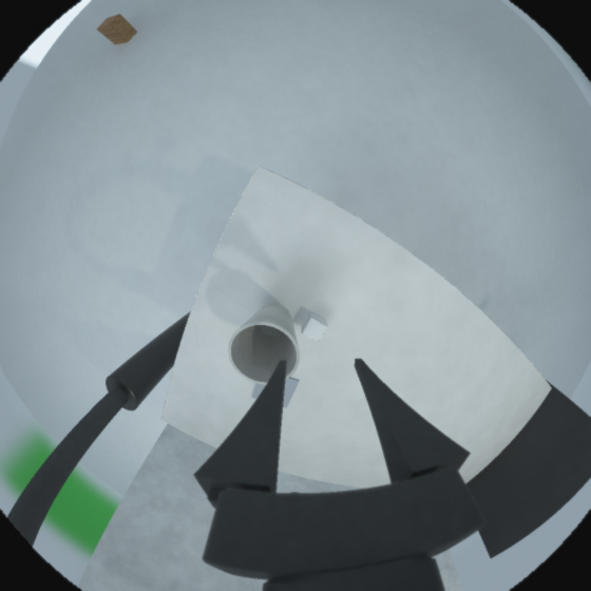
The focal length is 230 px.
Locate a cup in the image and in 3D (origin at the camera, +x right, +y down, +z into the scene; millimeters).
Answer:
[265, 344], at (-38, 62, 282)

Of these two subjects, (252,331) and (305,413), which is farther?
(305,413)

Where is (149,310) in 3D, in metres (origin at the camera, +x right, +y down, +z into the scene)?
(-0.745, 0.078, 0.988)

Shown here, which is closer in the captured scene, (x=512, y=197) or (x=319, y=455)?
(x=319, y=455)

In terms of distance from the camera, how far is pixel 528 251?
849 millimetres

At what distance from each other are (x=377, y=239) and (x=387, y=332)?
13.3 centimetres

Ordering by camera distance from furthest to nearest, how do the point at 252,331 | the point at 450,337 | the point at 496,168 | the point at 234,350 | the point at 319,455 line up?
the point at 496,168, the point at 319,455, the point at 450,337, the point at 252,331, the point at 234,350

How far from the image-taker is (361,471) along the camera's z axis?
395 mm

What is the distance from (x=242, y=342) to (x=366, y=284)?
6.78 inches

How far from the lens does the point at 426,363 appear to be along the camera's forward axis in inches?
12.50

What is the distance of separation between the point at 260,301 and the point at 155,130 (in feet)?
3.733

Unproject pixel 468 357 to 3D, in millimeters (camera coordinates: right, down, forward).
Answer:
(311, 111, 315)

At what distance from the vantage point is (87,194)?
0.824 metres

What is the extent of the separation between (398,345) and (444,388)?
160 millimetres

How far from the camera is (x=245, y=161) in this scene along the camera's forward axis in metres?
0.811

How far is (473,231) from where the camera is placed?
849mm

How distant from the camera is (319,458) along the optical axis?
0.380 m

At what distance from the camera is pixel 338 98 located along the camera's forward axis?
28.34 inches
